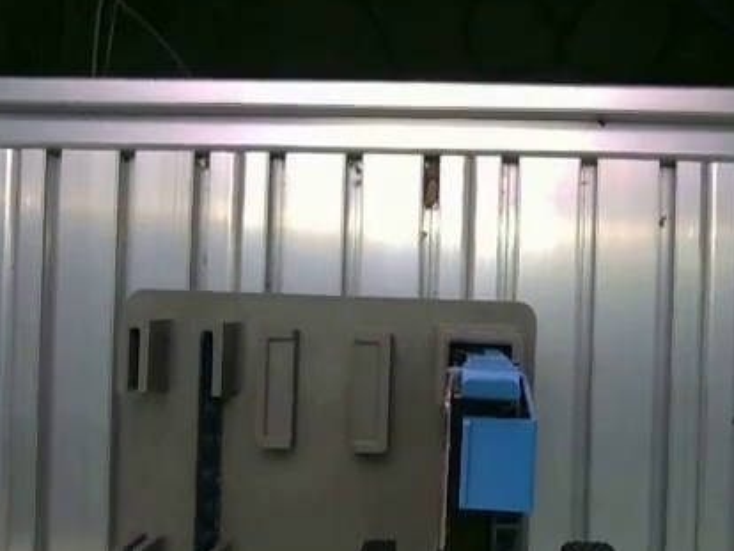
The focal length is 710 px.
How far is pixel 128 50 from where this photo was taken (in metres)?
1.28

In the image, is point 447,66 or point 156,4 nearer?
point 447,66

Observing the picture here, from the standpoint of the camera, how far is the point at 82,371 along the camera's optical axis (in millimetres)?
380

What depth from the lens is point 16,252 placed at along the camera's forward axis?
0.39 meters

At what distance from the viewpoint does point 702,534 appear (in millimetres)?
334

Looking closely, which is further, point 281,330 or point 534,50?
point 534,50

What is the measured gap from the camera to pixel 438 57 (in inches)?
47.10

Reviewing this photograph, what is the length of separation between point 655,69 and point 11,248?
3.485 ft

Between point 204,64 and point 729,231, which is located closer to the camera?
point 729,231

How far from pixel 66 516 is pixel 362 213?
22.2 centimetres

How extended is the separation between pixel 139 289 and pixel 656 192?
26.9 centimetres

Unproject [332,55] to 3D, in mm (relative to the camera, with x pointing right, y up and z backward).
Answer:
(-56, 375, -1224)

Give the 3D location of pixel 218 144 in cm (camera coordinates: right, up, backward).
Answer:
(-7.6, 6.8, -37.6)

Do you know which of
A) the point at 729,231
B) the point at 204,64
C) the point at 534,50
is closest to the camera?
the point at 729,231

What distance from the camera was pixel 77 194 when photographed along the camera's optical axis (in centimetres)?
38.5

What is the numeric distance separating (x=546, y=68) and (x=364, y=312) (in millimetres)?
947

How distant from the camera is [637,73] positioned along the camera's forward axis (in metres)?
1.15

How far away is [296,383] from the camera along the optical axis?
1.159 feet

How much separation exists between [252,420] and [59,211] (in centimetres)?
15.1

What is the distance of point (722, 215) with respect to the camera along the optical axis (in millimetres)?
340

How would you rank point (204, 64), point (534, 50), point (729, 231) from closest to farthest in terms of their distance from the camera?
point (729, 231)
point (534, 50)
point (204, 64)

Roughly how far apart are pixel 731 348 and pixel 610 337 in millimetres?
61

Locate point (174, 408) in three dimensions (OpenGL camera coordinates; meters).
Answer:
(-0.096, -0.067, -0.363)
